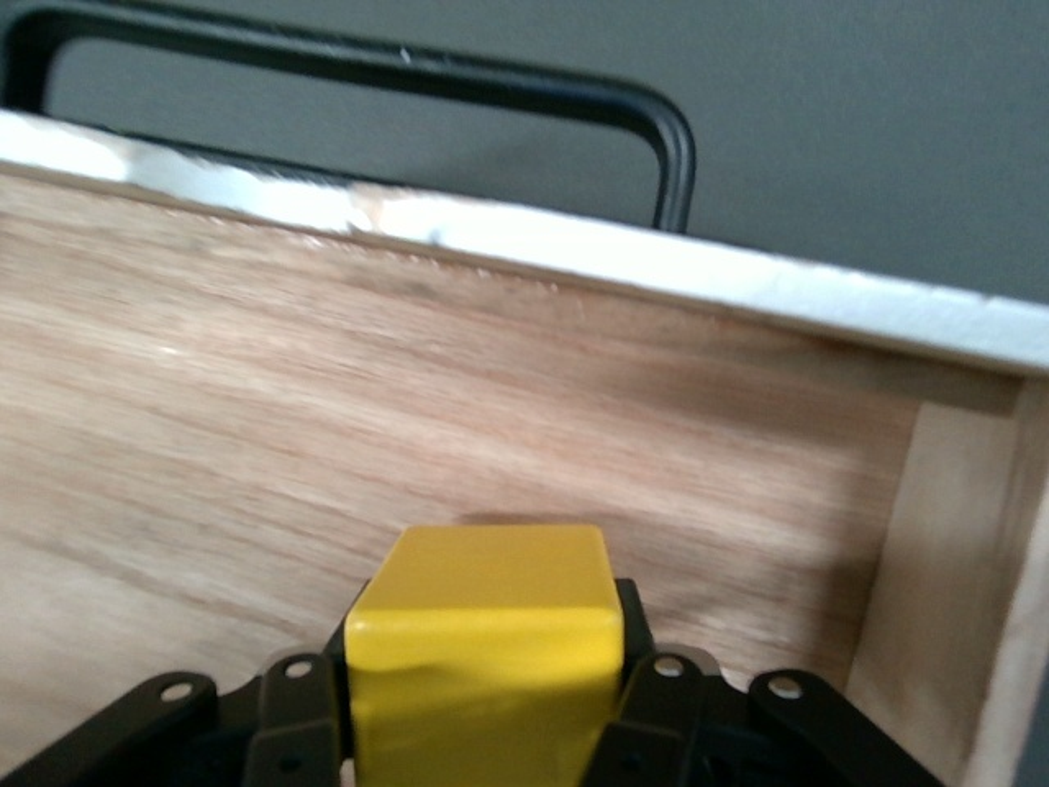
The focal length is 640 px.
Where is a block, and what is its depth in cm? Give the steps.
Location: (482, 648)
Edges: (345, 655), (623, 655)
Size in the image = 623 - 345 = 278 px
Real size ~ 4.9 cm
Distance from the camera = focal length * real size / size in the image = 640 * 4.9 / 278 = 11.3 cm
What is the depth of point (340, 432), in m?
0.178
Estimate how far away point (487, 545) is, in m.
0.143
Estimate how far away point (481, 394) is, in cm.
17.4
